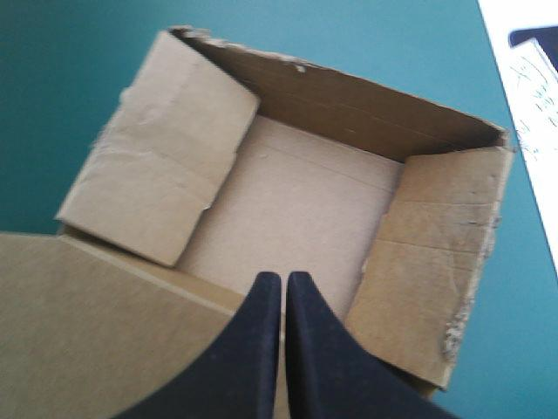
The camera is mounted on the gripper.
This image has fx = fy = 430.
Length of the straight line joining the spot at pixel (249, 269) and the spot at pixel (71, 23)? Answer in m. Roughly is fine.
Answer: 0.36
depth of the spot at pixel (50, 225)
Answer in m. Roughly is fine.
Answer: 0.44
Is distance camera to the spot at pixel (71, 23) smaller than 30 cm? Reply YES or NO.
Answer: NO
